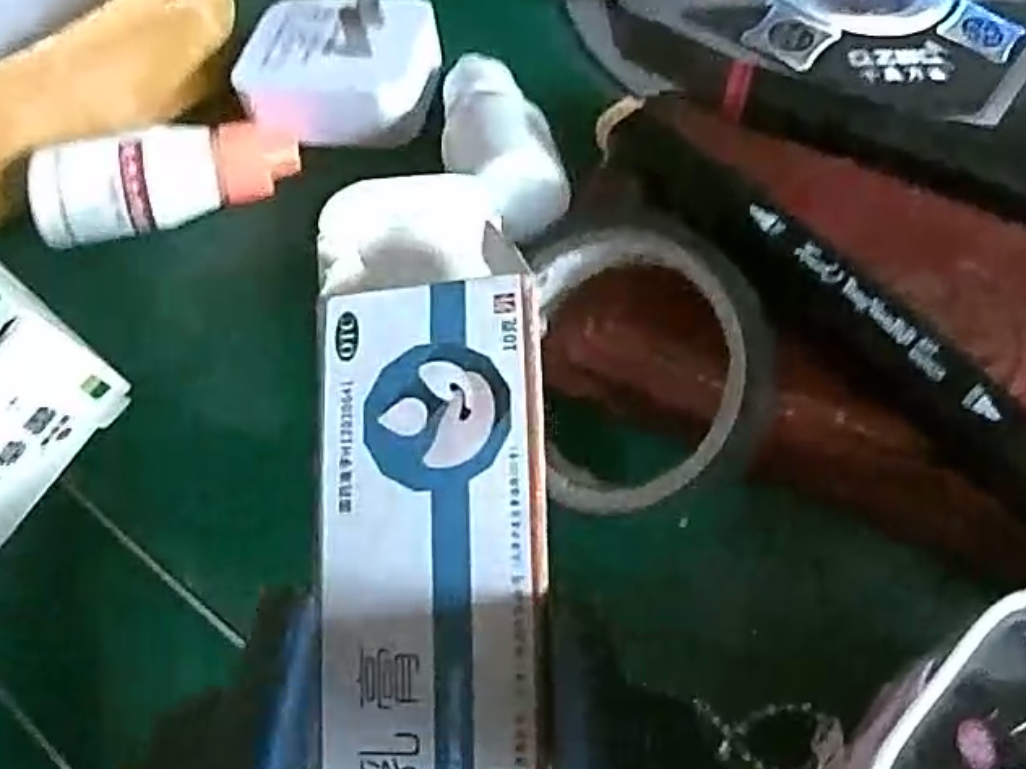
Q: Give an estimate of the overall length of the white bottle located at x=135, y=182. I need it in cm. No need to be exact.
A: ~7 cm
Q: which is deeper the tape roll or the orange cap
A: the orange cap
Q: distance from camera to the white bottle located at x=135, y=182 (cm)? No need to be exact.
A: ~24 cm
